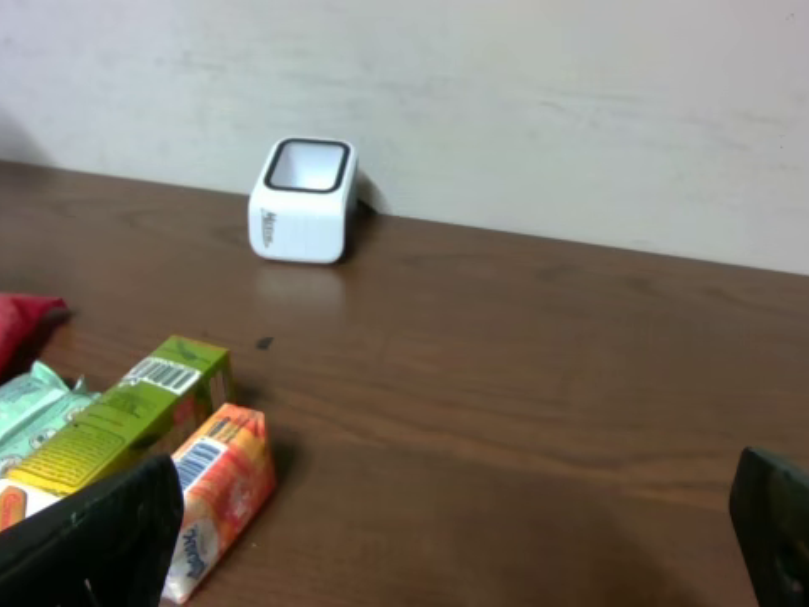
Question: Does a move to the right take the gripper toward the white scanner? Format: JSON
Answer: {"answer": false}

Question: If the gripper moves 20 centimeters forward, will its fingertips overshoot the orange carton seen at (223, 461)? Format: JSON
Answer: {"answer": true}

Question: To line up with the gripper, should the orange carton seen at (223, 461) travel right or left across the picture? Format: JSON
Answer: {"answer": "right"}

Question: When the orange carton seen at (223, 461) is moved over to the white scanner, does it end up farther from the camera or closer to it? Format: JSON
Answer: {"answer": "farther"}

